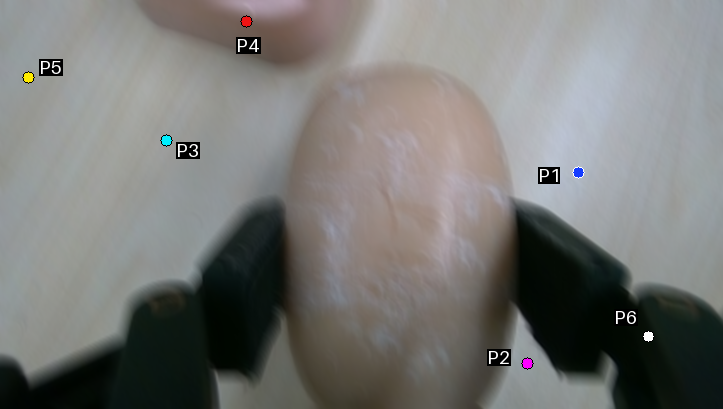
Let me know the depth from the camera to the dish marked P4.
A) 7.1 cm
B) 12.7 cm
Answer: B)
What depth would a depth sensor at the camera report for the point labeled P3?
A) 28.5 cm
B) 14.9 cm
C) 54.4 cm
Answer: B)
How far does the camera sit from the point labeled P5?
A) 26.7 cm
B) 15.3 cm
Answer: B)
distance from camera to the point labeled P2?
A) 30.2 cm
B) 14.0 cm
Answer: B)
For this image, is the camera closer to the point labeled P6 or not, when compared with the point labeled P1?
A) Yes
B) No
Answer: A)
